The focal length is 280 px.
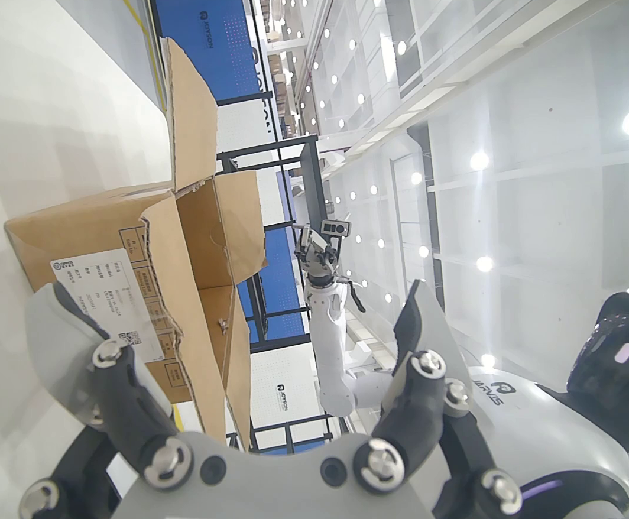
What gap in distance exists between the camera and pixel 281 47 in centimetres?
637.7

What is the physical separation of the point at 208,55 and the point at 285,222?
1920 millimetres

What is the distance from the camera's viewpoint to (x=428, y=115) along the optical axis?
5068 millimetres

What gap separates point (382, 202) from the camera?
253.04 inches

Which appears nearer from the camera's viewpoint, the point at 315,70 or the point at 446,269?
the point at 446,269

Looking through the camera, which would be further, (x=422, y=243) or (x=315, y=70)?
(x=315, y=70)

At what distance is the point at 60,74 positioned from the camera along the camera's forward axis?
319 mm

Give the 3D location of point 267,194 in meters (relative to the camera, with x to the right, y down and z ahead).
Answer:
(-0.516, -0.712, 3.108)

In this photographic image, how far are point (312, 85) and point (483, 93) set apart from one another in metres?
3.93

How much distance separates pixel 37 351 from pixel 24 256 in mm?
230

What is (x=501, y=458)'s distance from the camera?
39.4 centimetres

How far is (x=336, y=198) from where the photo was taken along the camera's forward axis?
7680mm

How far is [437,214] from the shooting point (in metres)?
5.36

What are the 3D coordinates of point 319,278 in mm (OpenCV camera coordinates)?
(10, 40, 613)

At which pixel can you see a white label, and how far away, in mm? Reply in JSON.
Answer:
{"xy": [103, 286], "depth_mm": 233}

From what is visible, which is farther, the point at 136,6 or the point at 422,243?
the point at 422,243

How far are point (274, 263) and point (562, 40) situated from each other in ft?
13.88

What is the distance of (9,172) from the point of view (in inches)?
8.71
